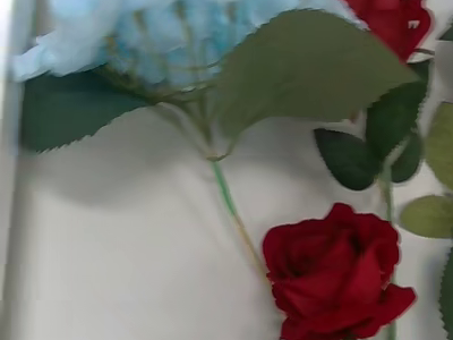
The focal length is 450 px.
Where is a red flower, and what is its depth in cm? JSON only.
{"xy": [340, 274], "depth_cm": 24.7}
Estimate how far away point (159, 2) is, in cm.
19.7
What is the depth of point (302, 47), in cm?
20.5
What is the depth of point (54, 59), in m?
0.212
